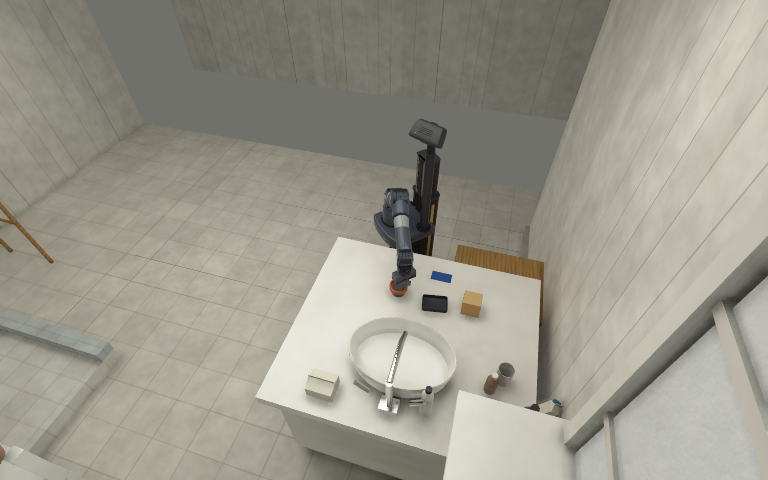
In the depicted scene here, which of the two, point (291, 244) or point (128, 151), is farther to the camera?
point (128, 151)

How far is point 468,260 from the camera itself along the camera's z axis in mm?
2641

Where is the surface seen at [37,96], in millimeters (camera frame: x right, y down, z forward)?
(-3197, -1324, 3749)

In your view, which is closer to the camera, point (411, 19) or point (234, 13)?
point (411, 19)

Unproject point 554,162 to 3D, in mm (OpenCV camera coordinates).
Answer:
(1273, -579, 3034)

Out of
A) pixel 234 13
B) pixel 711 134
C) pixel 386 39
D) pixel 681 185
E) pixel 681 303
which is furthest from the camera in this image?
pixel 234 13

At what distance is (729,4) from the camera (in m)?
1.005

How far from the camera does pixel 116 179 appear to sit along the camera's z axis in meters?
4.180

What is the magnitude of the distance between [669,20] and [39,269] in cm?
440.4

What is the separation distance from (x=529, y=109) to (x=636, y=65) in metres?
3.573

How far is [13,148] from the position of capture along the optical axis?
3.646 meters

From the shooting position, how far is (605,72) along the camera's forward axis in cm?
208.5

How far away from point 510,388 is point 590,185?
3.315ft

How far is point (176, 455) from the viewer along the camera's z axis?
237.5 cm

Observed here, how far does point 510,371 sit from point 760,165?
1.250 m

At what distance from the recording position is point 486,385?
173.2cm

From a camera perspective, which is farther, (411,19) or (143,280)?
(411,19)

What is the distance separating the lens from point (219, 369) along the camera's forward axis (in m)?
2.743

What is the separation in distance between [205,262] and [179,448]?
1473mm

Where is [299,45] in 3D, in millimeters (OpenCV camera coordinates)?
(-1093, -2517, 5257)

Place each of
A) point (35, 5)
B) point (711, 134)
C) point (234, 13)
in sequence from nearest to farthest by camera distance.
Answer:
1. point (711, 134)
2. point (35, 5)
3. point (234, 13)

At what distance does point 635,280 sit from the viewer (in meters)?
1.209

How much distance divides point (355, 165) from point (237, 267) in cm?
167.8
